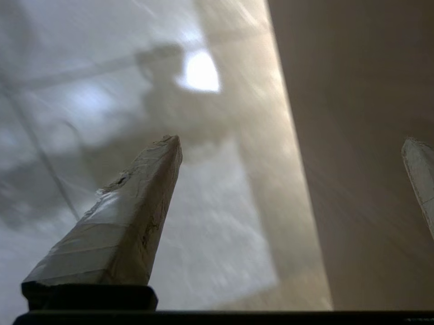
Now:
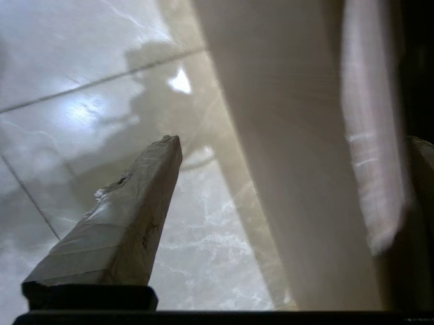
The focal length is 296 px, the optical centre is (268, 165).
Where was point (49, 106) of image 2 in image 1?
[72, 84]
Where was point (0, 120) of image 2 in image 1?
[26, 94]
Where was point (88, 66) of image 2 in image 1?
[106, 50]
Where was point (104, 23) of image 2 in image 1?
[123, 13]
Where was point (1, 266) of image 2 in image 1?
[18, 228]
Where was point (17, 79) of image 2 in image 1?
[44, 59]
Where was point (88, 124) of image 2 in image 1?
[103, 102]
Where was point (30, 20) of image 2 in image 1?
[59, 7]
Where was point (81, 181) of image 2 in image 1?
[94, 153]
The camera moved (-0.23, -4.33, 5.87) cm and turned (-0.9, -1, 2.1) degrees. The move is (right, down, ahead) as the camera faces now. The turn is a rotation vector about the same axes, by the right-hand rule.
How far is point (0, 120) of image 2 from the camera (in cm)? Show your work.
Same point in image 1: (26, 94)
Lens distortion: small
Corrected for the turn = (26, 94) rotated by (0.9, 1, -2.1) degrees = (31, 99)
Disparity in x = 31 - 0 = 31 px
Pixels from centre = 31 - 268 = -237 px
Depth = (focal length × move right - pixels from centre × move ahead) / disparity = (296 × (-0.23) - (-237) × 5.87) / 31 = (-68.08 - (-1391.19)) / 31 = 1323.11 / 31 = 42.7 cm
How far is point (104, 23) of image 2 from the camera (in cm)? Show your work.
Same point in image 1: (123, 13)
Lens distortion: small
Corrected for the turn = (123, 13) rotated by (0.9, 1, -2.1) degrees = (123, 14)
Disparity in x = 123 - 104 = 19 px
Pixels from centre = 123 - 268 = -145 px
Depth = (focal length × move right - pixels from centre × move ahead) / disparity = (296 × (-0.23) - (-145) × 5.87) / 19 = (-68.08 - (-851.15)) / 19 = 783.07 / 19 = 41.2 cm
